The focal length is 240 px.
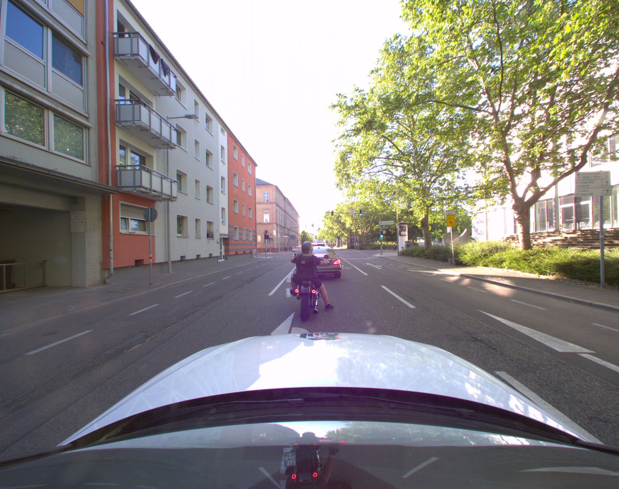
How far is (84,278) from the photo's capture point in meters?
9.12

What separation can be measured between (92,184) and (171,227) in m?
5.71

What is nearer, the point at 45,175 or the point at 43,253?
the point at 45,175

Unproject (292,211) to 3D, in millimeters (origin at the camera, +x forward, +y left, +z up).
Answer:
(76940, 5340, 10416)

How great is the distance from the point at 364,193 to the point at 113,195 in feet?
64.6

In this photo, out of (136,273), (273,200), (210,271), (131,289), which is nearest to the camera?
(131,289)

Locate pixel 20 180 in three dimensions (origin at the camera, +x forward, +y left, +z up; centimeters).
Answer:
(716, 843, 184)

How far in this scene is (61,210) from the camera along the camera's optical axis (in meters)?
8.91

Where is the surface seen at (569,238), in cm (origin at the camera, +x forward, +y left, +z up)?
(1519, -1724, 42)

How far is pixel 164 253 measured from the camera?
13.3 meters

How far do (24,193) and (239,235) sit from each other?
17.8 m

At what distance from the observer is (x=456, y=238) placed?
17.2 metres

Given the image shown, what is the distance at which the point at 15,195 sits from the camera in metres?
7.52

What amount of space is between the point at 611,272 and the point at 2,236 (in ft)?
69.2

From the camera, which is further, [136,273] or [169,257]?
[169,257]

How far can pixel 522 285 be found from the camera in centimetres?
788

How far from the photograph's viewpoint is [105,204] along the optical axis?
32.0ft

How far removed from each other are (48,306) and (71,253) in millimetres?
3560

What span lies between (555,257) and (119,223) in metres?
17.7

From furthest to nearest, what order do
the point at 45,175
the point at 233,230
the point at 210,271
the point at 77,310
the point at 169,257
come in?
1. the point at 233,230
2. the point at 210,271
3. the point at 169,257
4. the point at 45,175
5. the point at 77,310

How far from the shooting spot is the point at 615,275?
683 centimetres

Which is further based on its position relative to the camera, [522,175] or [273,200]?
[273,200]

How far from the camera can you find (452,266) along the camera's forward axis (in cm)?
1422
